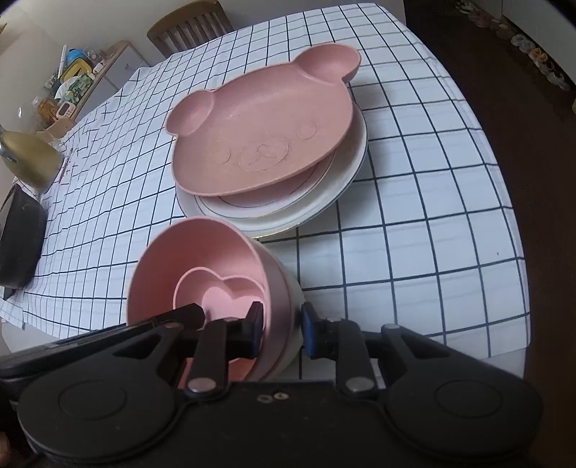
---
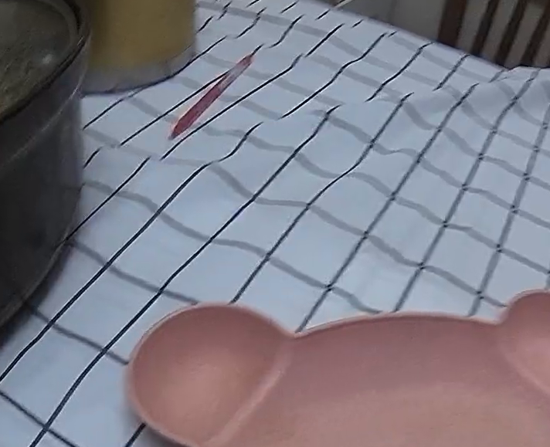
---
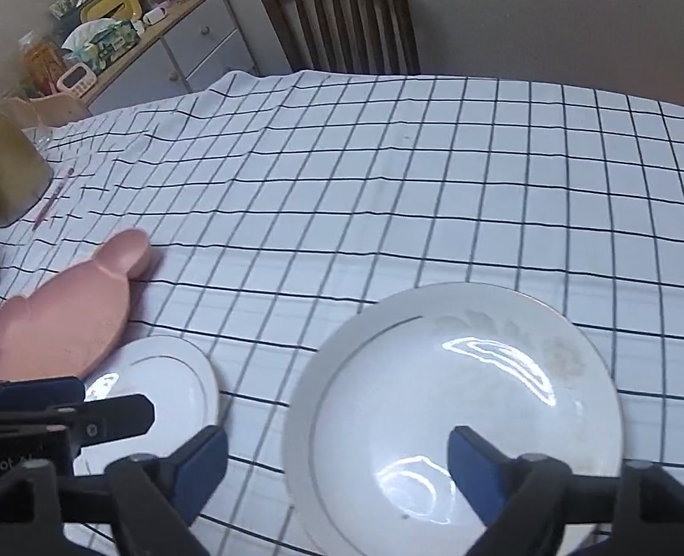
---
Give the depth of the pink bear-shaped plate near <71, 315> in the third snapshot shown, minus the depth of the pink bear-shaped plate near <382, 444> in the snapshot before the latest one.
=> 22.5 cm.
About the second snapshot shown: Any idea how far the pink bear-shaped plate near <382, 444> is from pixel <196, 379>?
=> Roughly 8.8 cm.
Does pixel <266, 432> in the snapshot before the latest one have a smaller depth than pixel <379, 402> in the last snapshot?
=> Yes.
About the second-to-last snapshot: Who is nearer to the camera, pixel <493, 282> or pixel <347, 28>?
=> Pixel <493, 282>.
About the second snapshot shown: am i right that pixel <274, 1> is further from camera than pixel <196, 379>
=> Yes.
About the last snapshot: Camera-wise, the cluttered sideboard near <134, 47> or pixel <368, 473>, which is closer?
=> Pixel <368, 473>.
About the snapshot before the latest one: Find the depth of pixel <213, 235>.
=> Roughly 33.4 cm.
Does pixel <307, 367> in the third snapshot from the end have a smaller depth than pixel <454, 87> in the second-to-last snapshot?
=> Yes.
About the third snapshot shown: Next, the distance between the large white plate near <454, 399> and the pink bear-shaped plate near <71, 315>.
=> Roughly 39.9 cm.
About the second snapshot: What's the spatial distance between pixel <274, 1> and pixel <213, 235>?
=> Roughly 37.5 cm.
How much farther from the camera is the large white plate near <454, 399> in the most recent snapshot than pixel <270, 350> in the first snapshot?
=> 19.2 cm.
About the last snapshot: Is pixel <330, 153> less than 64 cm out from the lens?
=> Yes.
